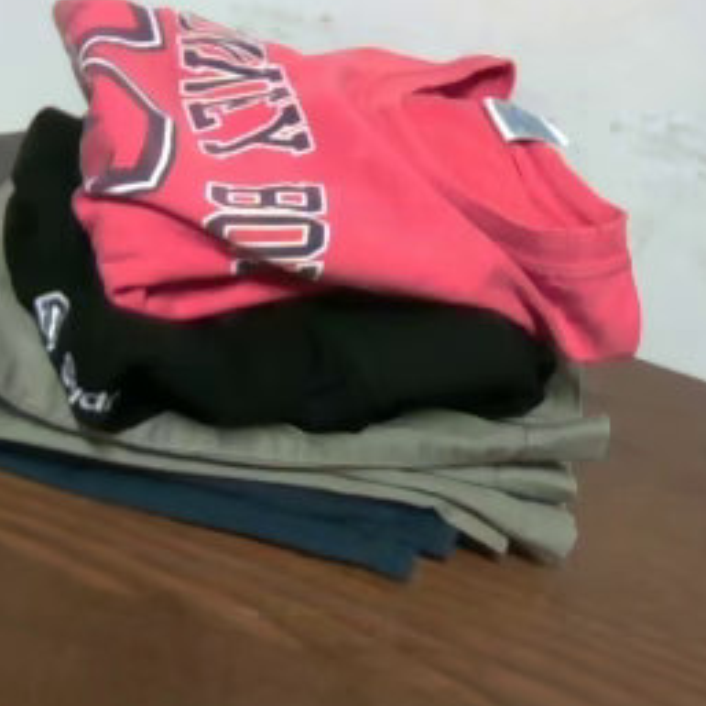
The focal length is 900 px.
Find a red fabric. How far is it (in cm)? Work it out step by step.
Pixel: (298, 171)
Edge pixels: (83, 152), (607, 204)
Size in the image = √((607 - 83)² + (204 - 152)²) = 527 px
True size ≈ 21.4 cm
Depth = focal length · true size / size in the image = 900 · 21.4 / 527 = 36.5 cm
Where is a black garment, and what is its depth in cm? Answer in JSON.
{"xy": [333, 361], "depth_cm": 34.0}
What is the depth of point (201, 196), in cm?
32.3
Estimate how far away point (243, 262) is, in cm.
33.0
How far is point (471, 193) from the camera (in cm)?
36.1
